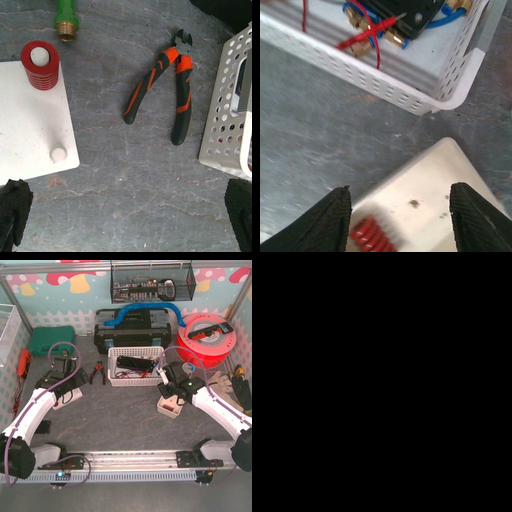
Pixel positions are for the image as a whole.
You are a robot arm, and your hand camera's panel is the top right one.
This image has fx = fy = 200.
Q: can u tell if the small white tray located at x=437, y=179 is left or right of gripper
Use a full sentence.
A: The lateral correction needed for the small white tray located at x=437, y=179 is to the right.
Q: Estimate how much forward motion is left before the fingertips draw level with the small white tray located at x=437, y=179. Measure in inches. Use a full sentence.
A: Moving straight along its axis, the tool tip reaches the level of the small white tray located at x=437, y=179 after 3.2in.
